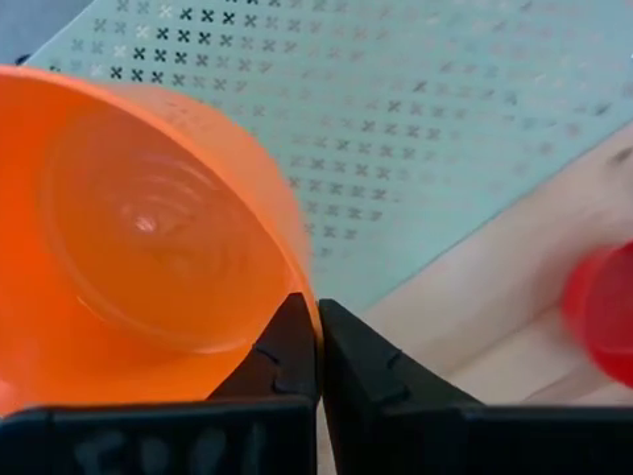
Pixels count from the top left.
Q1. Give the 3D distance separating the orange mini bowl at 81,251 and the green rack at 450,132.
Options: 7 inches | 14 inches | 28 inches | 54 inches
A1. 7 inches

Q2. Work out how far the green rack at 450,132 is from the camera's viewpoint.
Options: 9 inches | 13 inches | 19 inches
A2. 9 inches

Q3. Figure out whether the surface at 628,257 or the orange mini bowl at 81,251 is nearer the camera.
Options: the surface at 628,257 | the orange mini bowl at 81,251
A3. the orange mini bowl at 81,251

